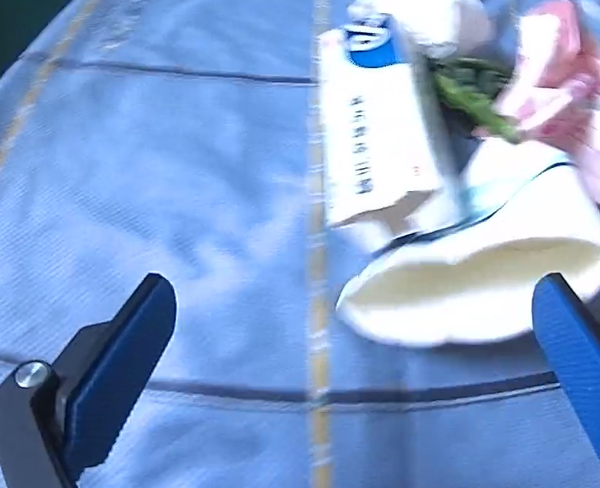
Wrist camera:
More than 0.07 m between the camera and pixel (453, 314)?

yes

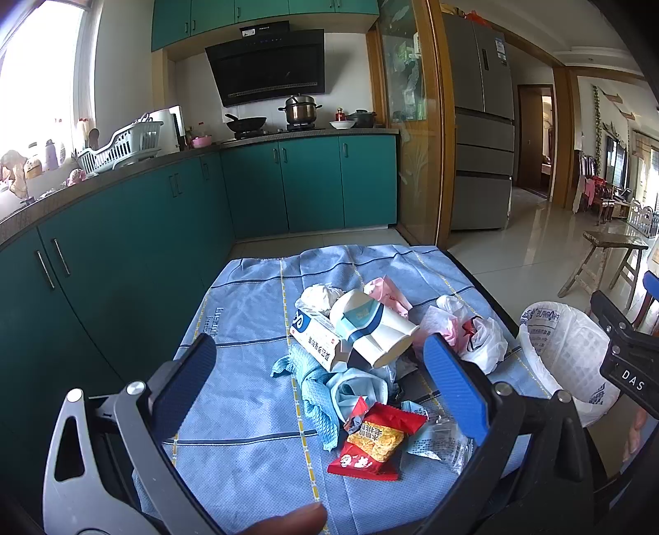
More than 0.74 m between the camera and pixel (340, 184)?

yes

